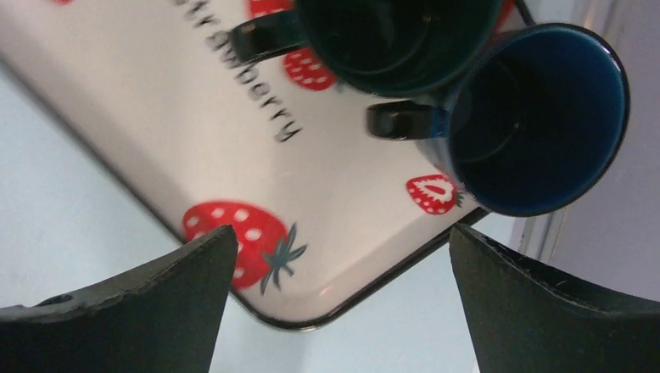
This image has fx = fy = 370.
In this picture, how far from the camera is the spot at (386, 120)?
17.1 centimetres
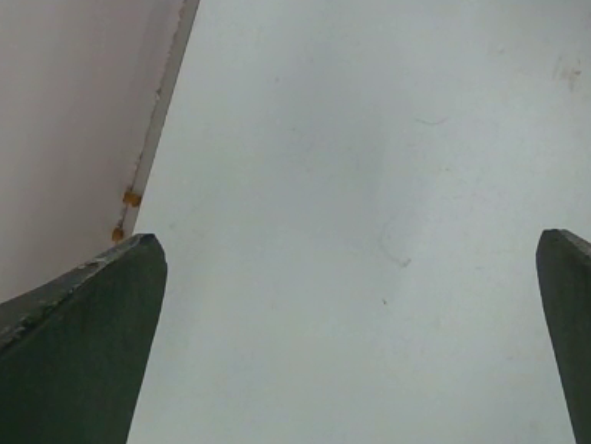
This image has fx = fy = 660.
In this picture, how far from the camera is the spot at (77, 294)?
11.0 centimetres
